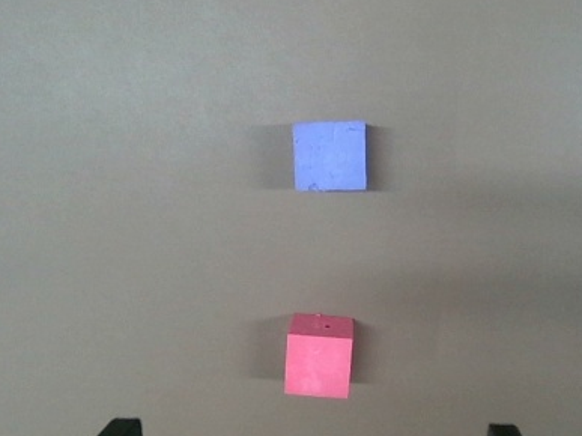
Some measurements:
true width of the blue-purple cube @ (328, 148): 60 millimeters
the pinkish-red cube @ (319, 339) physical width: 59 millimeters
